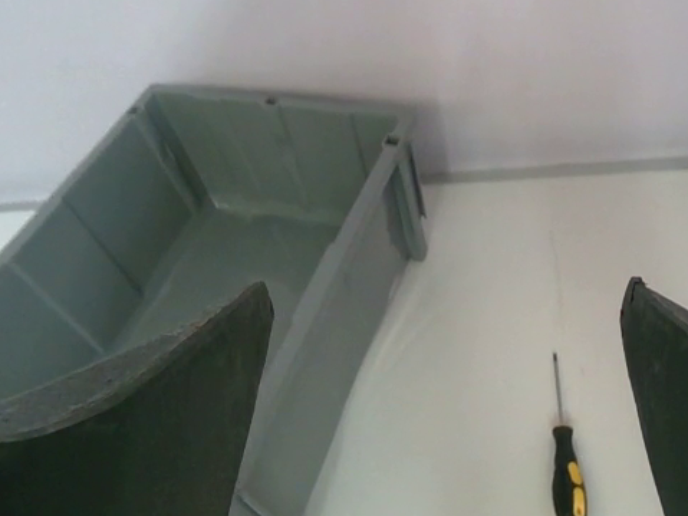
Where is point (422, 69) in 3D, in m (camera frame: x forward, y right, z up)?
(0.632, 0.082, 0.196)

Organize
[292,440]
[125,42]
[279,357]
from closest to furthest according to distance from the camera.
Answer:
[279,357] → [292,440] → [125,42]

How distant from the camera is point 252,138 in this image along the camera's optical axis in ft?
2.18

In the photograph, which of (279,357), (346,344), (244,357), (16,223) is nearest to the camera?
(244,357)

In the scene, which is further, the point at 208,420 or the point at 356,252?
the point at 356,252

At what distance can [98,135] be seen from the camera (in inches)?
30.27

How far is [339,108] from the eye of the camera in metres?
0.59

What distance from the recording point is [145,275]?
70.3 cm

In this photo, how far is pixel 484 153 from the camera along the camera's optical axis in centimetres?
70.9

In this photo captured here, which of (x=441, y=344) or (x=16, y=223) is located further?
(x=16, y=223)

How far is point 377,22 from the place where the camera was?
1.956 feet

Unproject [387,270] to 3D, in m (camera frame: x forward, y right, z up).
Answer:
(0.603, 0.043, -0.012)

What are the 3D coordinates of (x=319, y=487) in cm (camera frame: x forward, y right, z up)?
(54.1, -1.8, -19.4)

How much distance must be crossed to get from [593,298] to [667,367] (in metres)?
0.51

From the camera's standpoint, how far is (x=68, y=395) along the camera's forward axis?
0.09 meters

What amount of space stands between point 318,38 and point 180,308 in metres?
0.32

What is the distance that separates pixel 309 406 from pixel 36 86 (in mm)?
484

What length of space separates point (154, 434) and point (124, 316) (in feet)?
2.03

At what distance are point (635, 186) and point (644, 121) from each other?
0.240 ft

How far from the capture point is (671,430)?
108 mm

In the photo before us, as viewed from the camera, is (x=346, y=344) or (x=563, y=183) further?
(x=563, y=183)

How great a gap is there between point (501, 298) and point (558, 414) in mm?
132

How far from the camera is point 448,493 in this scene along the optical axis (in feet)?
1.67
